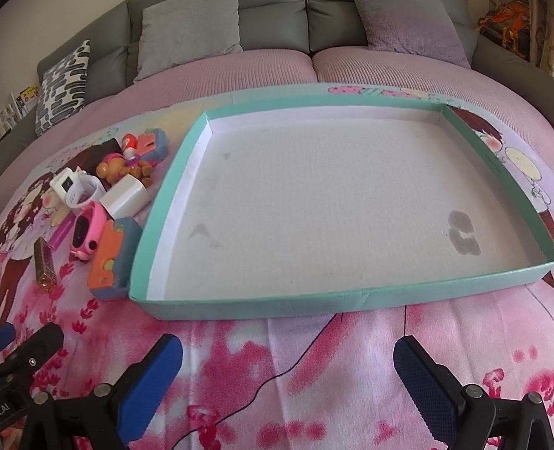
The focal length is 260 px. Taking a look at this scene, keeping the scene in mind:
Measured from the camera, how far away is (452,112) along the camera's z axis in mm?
229

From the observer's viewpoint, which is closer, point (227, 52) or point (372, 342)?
point (372, 342)

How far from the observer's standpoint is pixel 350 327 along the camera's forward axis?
126 millimetres

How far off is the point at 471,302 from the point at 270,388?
13.3cm

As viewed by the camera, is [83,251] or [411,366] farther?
[83,251]

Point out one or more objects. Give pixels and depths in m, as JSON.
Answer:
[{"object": "teal tray", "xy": [265, 301], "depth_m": 0.116}]

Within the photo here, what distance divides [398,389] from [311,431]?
0.162 ft

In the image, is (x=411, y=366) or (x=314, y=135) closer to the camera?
(x=411, y=366)

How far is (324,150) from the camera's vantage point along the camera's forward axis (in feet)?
0.761

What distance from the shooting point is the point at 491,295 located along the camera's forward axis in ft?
0.393

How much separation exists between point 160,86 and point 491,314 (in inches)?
30.97

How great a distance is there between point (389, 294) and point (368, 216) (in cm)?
7.3

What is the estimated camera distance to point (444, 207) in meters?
0.171

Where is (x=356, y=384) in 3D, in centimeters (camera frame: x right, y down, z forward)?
(4.0, 7.8, 10.4)

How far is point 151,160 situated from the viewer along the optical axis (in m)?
0.263

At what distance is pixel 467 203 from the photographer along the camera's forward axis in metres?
0.171

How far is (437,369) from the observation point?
66 millimetres

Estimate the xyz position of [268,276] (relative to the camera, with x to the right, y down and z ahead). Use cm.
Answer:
(-0.5, 3.1, 15.3)
